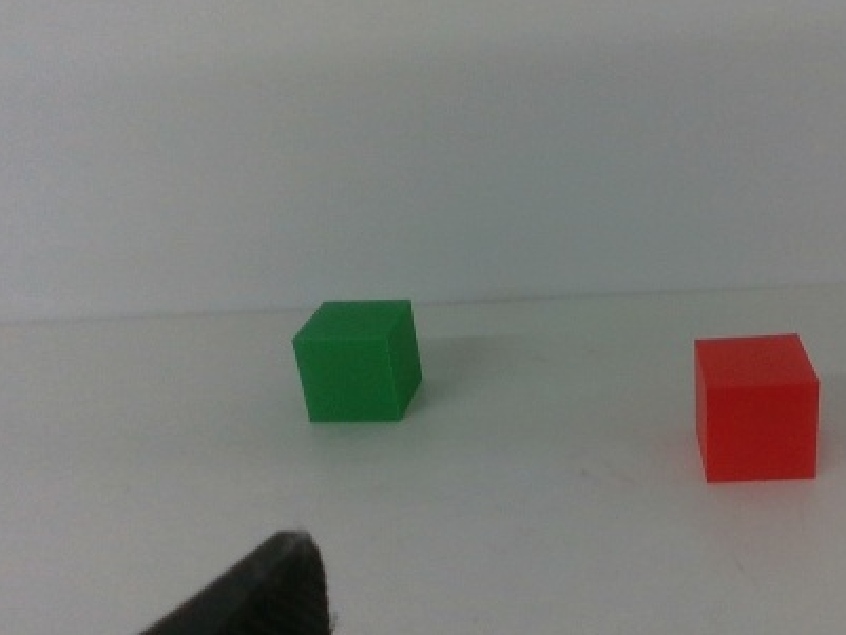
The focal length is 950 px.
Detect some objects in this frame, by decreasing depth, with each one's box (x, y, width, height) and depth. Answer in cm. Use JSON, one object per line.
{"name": "green cube", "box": [293, 300, 129, 122], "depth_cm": 50.5}
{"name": "red cube", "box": [694, 335, 125, 148], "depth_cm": 41.9}

